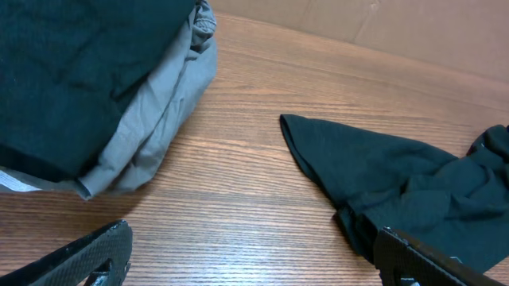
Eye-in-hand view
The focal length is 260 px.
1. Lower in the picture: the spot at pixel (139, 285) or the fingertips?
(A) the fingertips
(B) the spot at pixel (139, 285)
(B)
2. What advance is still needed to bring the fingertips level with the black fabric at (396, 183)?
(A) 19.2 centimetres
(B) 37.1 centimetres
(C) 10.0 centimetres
(A)
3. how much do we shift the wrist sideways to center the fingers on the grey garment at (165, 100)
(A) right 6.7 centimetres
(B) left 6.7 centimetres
(B)
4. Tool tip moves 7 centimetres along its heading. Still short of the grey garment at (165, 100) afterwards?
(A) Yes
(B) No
(A)
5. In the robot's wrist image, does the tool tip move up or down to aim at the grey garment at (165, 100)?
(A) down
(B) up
(B)
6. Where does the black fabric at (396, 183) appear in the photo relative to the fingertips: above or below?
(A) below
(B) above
(B)
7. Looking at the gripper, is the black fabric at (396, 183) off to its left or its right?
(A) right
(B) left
(A)
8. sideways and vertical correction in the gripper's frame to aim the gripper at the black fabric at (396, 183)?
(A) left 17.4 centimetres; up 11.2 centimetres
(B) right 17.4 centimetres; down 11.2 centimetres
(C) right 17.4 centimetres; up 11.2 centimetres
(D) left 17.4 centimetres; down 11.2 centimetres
(B)
